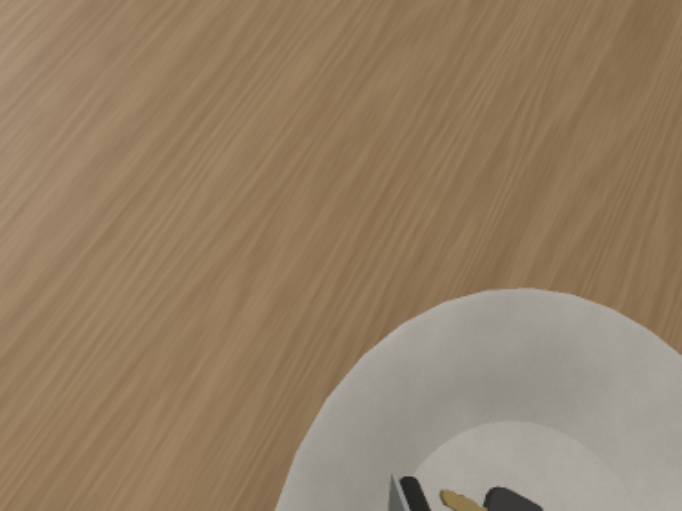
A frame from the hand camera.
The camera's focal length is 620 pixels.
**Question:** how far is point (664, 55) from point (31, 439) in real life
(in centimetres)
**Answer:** 34.5 centimetres

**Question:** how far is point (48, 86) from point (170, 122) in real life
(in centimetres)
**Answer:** 4.2 centimetres

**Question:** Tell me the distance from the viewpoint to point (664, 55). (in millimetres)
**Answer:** 347 millimetres

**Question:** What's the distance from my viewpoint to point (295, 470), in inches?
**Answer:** 6.9 inches

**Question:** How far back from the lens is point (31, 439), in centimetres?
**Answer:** 16.7 centimetres

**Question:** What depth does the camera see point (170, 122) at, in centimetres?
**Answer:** 21.7 centimetres

